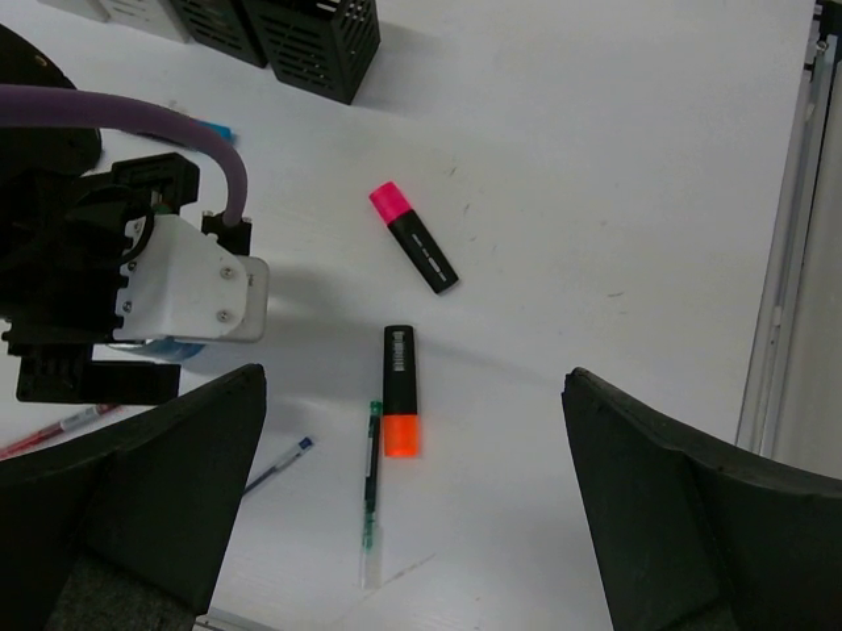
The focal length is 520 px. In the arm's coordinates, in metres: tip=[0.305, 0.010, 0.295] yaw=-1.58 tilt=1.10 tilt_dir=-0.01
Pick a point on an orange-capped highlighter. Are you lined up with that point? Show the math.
Orange-capped highlighter: at (401, 441)
Going straight down, the gripper lands at: (424, 414)
Offset right in the image: about -0.017 m
Offset up in the image: about -0.021 m
Image right, in the arm's axes = (cos(yaw), sin(yaw)) = (cos(-1.58), sin(-1.58)) = (-0.009, -1.000)
Image up, in the arm's axes = (-sin(yaw), cos(yaw)) = (1.000, -0.009)
Move = offset right * image right + offset up * image up = -0.017 * (-0.009, -1.000) + (-0.021) * (1.000, -0.009) = (-0.021, 0.017) m
Target = tip + move = (0.305, 0.010) + (-0.021, 0.017) = (0.284, 0.027) m
Length of the move = sqrt((-0.021)^2 + 0.017^2) = 0.027 m
Lined up (within 0.02 m)? 0.027 >= 0.02, so no
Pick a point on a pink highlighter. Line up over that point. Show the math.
Pink highlighter: at (408, 229)
Going straight down, the gripper lands at: (424, 414)
Offset right in the image: about -0.014 m
Offset up in the image: about 0.152 m
Image right, in the arm's axes = (cos(yaw), sin(yaw)) = (cos(-1.58), sin(-1.58)) = (-0.009, -1.000)
Image up, in the arm's axes = (-sin(yaw), cos(yaw)) = (1.000, -0.009)
Move = offset right * image right + offset up * image up = -0.014 * (-0.009, -1.000) + 0.152 * (1.000, -0.009) = (0.152, 0.013) m
Target = tip + move = (0.305, 0.010) + (0.152, 0.013) = (0.457, 0.023) m
Length of the move = sqrt(0.152^2 + 0.013^2) = 0.153 m
Lined up before moving (within 0.02 m)? 0.153 >= 0.02, so no
